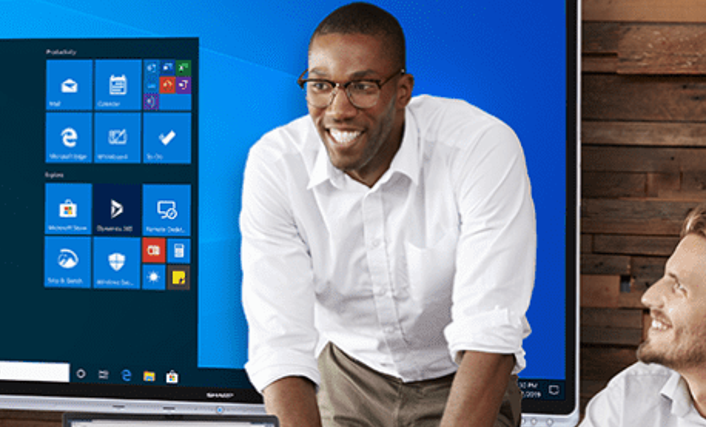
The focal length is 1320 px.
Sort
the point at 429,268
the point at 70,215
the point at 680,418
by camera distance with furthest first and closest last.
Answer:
the point at 70,215 > the point at 429,268 > the point at 680,418

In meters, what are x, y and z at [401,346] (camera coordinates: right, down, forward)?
(0.11, 0.31, 3.06)

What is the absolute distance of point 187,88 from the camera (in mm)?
3595

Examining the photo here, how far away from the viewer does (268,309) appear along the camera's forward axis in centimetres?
296

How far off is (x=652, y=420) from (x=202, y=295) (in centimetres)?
146

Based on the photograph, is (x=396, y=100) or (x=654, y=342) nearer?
(x=654, y=342)

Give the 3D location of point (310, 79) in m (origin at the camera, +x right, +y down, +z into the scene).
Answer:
(-0.10, -0.30, 3.02)

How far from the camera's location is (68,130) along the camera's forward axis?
143 inches

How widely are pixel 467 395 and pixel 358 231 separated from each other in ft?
1.75

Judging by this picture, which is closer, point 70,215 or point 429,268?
point 429,268

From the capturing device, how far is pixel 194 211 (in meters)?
3.57

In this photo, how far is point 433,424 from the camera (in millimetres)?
2980

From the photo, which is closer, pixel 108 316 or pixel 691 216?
pixel 691 216

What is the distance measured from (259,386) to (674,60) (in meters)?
1.41

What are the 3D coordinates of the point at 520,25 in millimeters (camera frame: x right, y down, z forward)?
(424, -477, 3446)

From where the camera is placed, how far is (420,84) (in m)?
3.49

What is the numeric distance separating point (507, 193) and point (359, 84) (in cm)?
41

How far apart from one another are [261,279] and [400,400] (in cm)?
42

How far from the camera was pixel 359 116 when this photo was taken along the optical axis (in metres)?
2.99

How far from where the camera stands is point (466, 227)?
300cm

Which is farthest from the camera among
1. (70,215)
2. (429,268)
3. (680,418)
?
(70,215)

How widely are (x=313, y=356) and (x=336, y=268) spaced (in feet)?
0.90

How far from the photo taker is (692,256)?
252 cm
